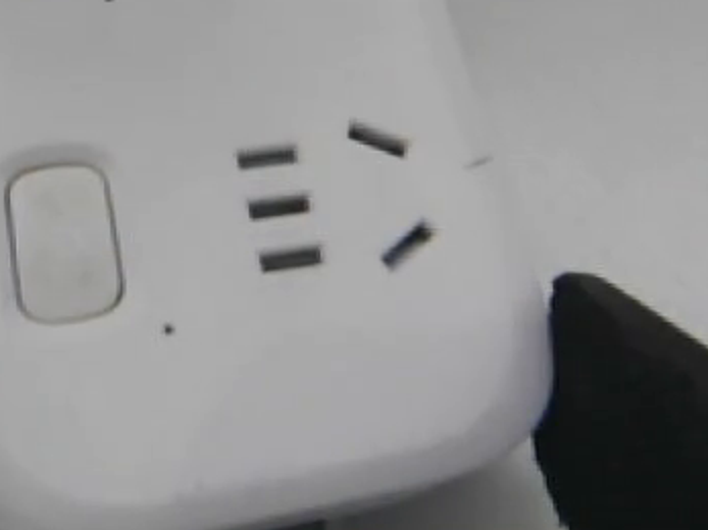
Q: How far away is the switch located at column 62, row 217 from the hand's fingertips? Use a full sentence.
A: The gap from the gripper tips to the switch located at column 62, row 217 is around 3.0cm.
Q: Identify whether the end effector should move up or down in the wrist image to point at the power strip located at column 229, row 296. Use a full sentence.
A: Going by the hand-eye camera, the hand must shift toward the power strip located at column 229, row 296 up.
